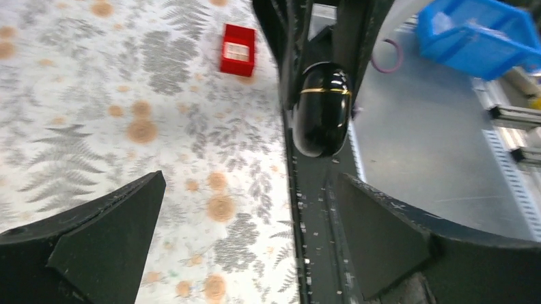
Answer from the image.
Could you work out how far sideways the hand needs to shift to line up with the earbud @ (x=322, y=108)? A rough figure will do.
3 cm right.
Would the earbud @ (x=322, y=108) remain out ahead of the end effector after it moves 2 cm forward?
No.
